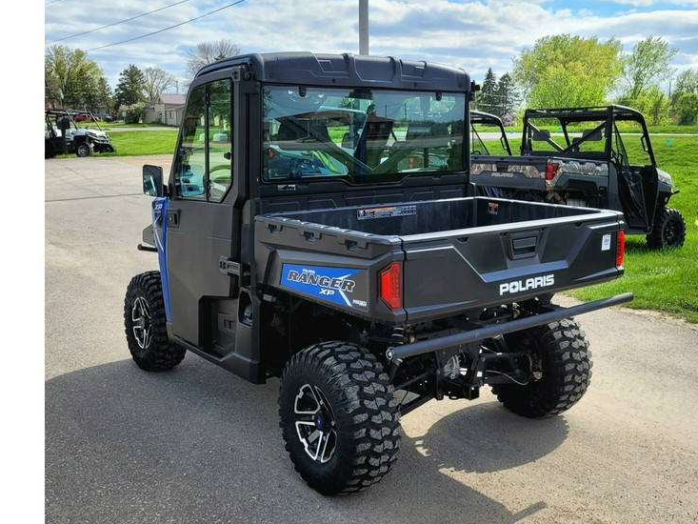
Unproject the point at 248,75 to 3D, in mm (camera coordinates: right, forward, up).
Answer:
(-577, 4342, 1064)

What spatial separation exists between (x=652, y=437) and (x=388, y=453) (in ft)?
5.93

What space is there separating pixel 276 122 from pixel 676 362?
368 cm

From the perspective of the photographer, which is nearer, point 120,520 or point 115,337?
point 120,520

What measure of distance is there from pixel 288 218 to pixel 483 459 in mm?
1753

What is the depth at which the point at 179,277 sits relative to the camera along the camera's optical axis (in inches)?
204

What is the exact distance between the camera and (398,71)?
4.81m

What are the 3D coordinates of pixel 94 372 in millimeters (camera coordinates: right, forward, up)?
(-1945, 5868, -842)

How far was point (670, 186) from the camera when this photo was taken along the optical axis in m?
10.7

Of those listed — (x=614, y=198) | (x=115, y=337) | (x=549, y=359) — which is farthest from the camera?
(x=614, y=198)

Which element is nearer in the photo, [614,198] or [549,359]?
[549,359]

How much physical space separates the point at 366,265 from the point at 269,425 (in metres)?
1.75

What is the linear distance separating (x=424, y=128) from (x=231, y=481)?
2565 mm

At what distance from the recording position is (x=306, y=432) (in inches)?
159

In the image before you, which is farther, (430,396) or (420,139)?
(420,139)

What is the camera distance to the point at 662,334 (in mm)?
6610

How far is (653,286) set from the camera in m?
8.27

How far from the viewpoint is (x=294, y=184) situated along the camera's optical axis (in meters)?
4.60

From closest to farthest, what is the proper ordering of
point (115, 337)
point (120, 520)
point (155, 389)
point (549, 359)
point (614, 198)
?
point (120, 520), point (549, 359), point (155, 389), point (115, 337), point (614, 198)

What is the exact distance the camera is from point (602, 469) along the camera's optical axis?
162 inches

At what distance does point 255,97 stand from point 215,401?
2.10 m

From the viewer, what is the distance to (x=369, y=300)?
3.45 meters

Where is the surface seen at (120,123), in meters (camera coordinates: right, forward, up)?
(-21.81, 72.97, 13.24)
